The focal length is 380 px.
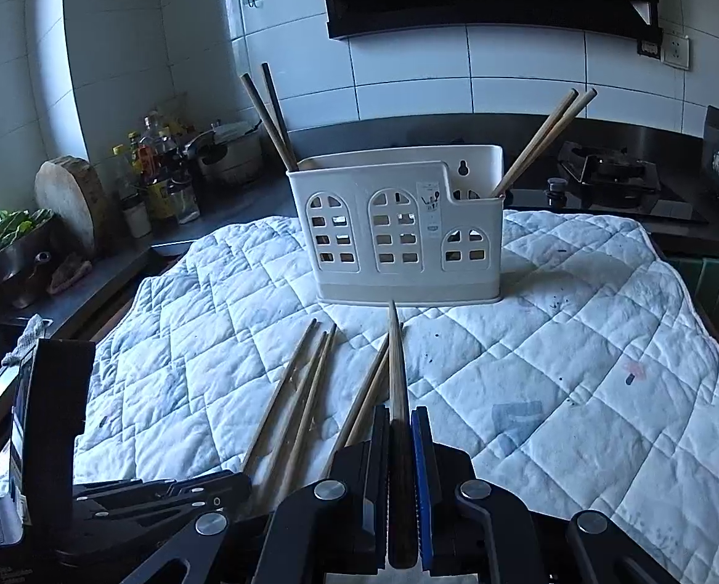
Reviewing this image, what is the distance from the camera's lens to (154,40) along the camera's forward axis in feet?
3.134

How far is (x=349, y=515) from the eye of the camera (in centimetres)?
7.2

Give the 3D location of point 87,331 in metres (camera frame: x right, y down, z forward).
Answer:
(-0.547, 0.064, 0.612)

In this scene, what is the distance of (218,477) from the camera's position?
0.688 feet

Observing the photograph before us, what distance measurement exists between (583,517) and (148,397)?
1.189 ft

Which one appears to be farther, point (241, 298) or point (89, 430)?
point (241, 298)

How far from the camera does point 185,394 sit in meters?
0.313

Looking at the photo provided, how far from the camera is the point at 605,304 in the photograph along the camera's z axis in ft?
1.041

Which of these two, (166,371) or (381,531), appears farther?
(166,371)

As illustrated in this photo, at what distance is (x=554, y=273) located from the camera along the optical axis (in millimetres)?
377

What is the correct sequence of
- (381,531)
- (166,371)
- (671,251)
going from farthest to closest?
(671,251) → (166,371) → (381,531)

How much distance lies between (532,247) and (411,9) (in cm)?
76.5

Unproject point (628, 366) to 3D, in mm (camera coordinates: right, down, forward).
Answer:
(218, 57, 248)

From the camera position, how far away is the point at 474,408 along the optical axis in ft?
0.827

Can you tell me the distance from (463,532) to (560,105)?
0.271 meters

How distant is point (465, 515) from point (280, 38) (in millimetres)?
1233

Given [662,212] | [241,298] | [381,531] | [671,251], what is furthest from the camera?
[662,212]

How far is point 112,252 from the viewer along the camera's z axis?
2.679 ft

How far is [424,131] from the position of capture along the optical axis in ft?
3.250

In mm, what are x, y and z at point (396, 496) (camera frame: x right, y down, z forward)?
(9, 55, 91)

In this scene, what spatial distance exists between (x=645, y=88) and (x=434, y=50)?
613 mm

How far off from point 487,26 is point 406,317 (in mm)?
909

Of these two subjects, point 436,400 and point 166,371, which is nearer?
point 436,400
